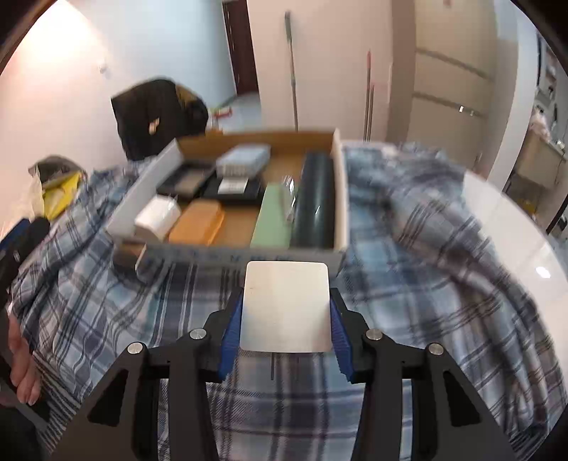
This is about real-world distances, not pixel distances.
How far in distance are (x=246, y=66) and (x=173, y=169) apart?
417.8cm

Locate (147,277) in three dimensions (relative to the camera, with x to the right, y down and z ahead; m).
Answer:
(-0.130, 0.039, 0.178)

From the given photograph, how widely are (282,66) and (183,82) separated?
1.747 meters

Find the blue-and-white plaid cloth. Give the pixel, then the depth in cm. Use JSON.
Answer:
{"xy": [408, 248], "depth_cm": 17.9}

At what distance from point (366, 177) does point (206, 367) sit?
240 millimetres

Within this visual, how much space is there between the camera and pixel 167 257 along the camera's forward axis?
0.608 feet

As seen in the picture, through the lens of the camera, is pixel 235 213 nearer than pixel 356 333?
No

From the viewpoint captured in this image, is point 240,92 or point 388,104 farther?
point 240,92

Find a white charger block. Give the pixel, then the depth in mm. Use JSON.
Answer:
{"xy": [158, 216], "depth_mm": 198}

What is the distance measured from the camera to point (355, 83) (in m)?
1.131

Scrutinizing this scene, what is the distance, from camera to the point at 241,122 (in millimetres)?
2476

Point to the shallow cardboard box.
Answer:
(338, 198)

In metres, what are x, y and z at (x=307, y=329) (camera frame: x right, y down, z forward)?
(0.012, 0.046, 0.101)

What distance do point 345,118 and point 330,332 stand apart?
159.2 cm

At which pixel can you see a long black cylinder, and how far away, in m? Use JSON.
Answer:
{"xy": [315, 198], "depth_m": 0.202}

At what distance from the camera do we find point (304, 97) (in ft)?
4.229

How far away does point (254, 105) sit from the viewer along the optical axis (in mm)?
2981

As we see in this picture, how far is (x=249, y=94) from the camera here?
3528 millimetres

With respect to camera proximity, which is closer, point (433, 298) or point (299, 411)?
point (299, 411)

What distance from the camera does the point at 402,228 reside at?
0.579ft

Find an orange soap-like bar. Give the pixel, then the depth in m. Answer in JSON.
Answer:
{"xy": [199, 223], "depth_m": 0.196}

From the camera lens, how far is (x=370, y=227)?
0.660 ft

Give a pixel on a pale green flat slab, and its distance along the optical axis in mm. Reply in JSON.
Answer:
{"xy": [273, 216], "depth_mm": 206}
